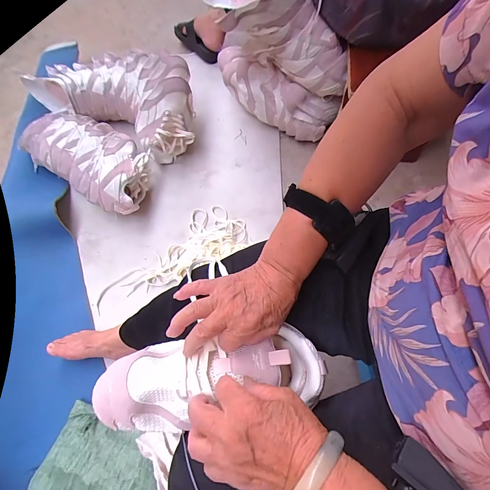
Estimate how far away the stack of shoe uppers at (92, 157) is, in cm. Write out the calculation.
Edge pixels: (32, 122), (143, 199)
Actual span ≈ 35.5 cm
Span in the image = √((143 − 32)² + (199 − 122)²) = 135 px
Focal length ≈ 300 px
Depth = focal length × actual span ÷ span in the image = 300 × 35.5 ÷ 135 = 78.9 cm
